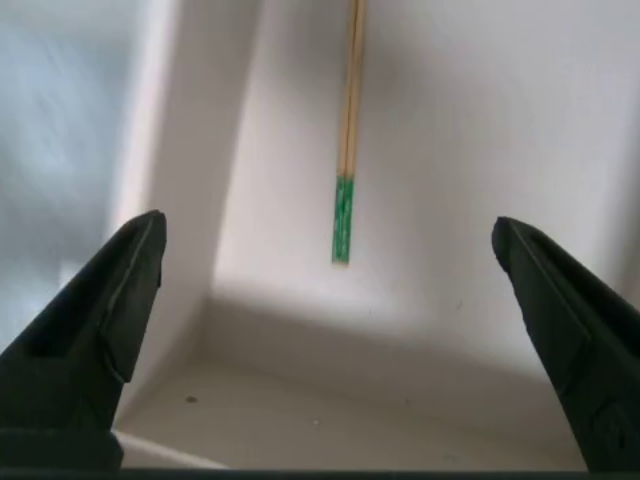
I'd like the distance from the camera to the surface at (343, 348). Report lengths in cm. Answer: roughly 37.4 cm
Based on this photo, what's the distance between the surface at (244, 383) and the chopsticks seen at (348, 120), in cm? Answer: roughly 22.9 cm
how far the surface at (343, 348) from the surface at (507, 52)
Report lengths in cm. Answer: roughly 26.8 cm
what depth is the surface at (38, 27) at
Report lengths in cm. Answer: roughly 60.5 cm
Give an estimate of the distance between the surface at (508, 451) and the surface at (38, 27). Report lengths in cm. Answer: roughly 77.2 cm
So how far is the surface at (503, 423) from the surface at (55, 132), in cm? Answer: roughly 84.9 cm
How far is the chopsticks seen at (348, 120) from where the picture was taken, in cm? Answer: roughly 35.2 cm
